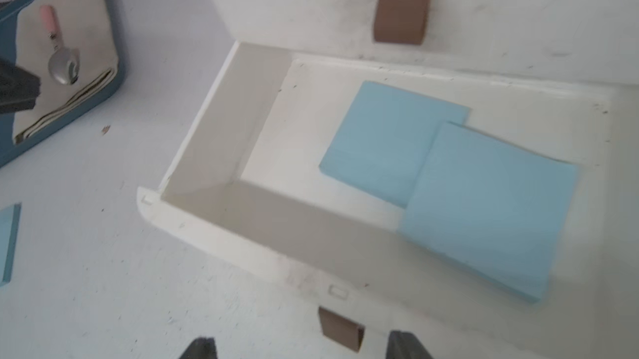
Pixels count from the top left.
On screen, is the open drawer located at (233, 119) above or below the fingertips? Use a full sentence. The open drawer located at (233, 119) appears above the fingertips in the photo.
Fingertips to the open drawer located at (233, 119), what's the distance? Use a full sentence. The gap between the jaw tips and the open drawer located at (233, 119) is about 167mm.
